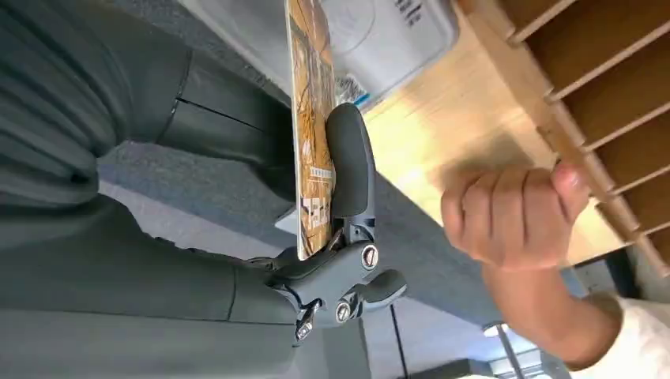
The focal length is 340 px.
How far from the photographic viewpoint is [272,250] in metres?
1.79

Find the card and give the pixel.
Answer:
[309,118]

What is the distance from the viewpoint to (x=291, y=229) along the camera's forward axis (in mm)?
1625

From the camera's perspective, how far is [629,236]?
0.523 feet

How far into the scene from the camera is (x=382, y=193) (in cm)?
155.1
